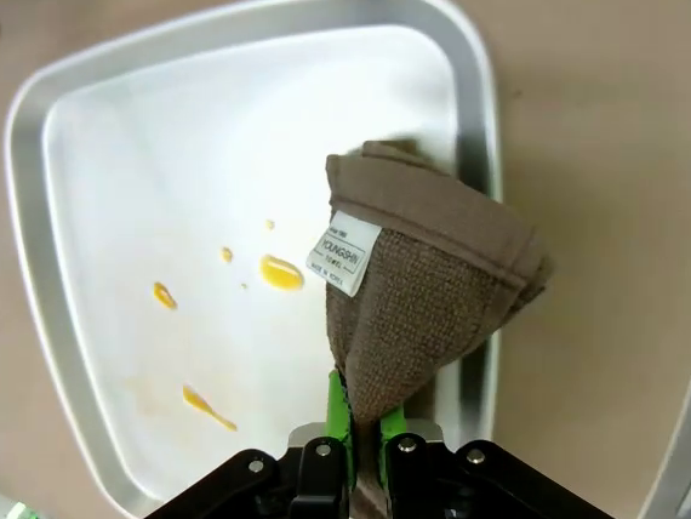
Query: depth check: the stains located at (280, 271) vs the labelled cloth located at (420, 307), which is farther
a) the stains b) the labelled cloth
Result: a
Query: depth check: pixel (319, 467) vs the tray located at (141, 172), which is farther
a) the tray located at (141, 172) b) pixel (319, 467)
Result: a
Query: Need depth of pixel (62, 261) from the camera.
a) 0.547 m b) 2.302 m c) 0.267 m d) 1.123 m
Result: c
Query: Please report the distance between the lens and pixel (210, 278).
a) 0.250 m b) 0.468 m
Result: a
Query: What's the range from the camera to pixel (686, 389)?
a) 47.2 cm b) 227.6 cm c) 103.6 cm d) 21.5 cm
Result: d
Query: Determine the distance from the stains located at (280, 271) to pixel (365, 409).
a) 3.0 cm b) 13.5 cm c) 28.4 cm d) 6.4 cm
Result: b
